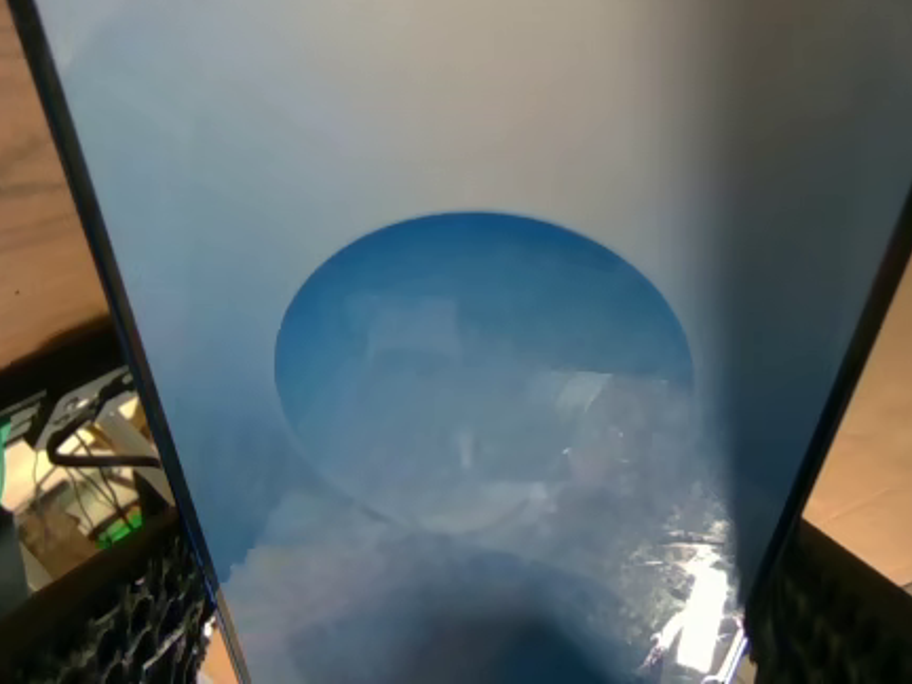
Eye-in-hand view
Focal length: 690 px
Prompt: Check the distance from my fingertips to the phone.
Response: About 5.6cm.

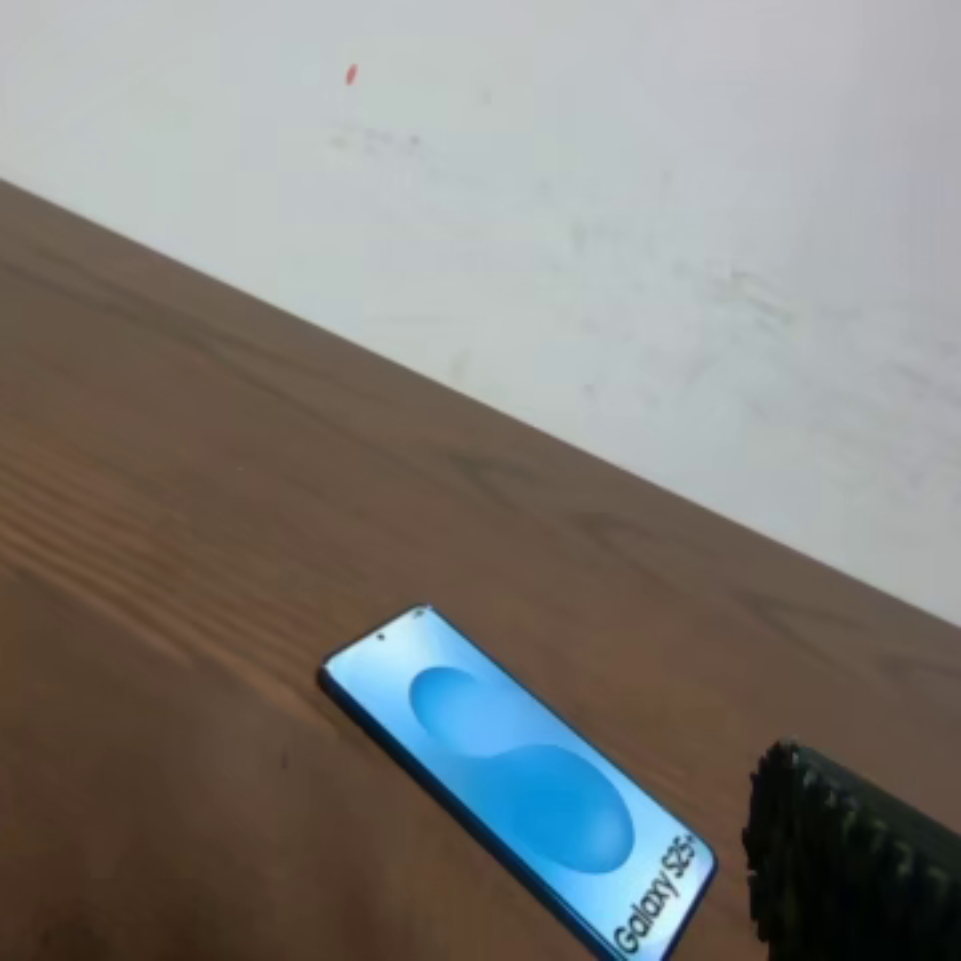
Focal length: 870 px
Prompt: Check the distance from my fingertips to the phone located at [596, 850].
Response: About 25.3cm.

